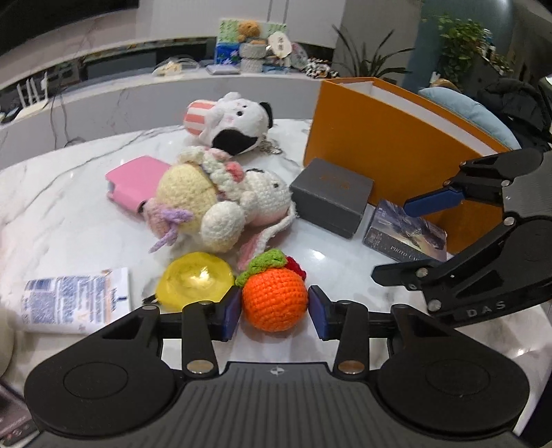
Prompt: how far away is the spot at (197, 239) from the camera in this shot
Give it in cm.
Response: 17.3

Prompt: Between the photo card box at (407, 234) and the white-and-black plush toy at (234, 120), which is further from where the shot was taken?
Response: white-and-black plush toy

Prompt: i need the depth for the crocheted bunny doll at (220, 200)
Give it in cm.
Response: 17.5

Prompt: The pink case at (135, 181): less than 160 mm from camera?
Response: no

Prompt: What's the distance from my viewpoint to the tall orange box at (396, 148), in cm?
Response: 23.6

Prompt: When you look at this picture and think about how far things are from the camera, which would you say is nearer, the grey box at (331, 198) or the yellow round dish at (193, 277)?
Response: yellow round dish

